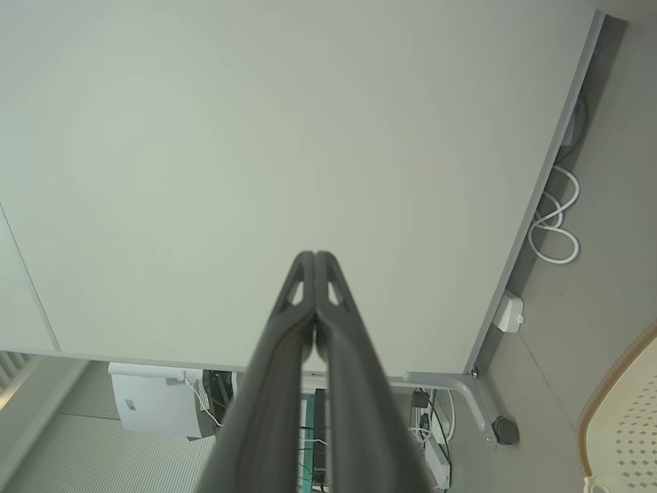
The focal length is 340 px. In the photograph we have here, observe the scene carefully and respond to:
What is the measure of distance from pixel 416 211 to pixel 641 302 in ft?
1.311

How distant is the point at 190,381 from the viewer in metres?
1.092

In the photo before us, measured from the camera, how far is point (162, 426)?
1.251 m

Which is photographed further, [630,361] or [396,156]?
[396,156]

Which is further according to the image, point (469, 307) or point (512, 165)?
point (469, 307)

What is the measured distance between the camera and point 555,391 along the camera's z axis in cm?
70.9

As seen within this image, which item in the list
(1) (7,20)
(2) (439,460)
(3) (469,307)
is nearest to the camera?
(1) (7,20)

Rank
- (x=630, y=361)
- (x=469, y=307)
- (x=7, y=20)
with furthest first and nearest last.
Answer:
(x=469, y=307) → (x=7, y=20) → (x=630, y=361)

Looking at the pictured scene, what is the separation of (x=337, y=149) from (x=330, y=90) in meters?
0.106

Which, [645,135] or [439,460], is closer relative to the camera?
[645,135]

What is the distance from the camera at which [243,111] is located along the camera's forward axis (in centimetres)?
61.0

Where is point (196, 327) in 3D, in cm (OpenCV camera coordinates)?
(-35.2, 21.6, 87.9)

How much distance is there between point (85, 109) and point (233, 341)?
633 mm

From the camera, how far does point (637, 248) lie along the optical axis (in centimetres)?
53.9

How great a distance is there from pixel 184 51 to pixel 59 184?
1.296ft

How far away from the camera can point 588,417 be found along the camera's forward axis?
17.11 inches

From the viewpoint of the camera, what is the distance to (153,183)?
0.676 metres

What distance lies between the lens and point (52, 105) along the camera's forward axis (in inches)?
23.35

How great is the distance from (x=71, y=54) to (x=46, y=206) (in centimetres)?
33.5

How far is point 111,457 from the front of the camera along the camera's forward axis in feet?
7.407

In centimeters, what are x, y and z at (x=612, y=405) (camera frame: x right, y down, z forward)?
(36.3, 20.3, 42.2)

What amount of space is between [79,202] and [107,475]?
8.058 feet

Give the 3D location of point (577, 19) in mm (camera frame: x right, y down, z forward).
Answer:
(415, -378, 542)
